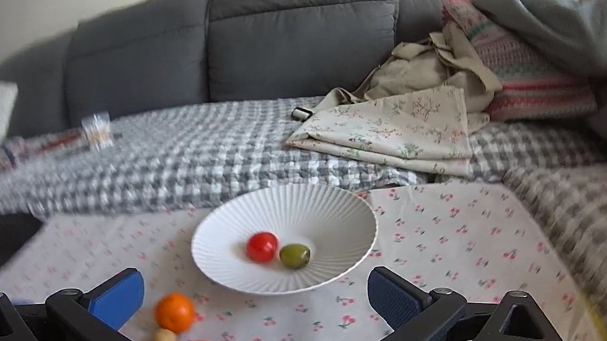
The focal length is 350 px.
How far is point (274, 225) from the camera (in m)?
0.46
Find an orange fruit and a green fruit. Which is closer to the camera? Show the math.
Orange fruit: at (175, 309), depth: about 31.8 cm
Green fruit: at (296, 255), depth: about 37.5 cm
Depths: 31.8 < 37.5
Closer to the camera: orange fruit
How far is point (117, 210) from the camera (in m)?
0.58
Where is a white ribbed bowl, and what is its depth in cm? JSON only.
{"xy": [321, 217], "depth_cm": 44.3}
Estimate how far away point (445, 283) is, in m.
0.31
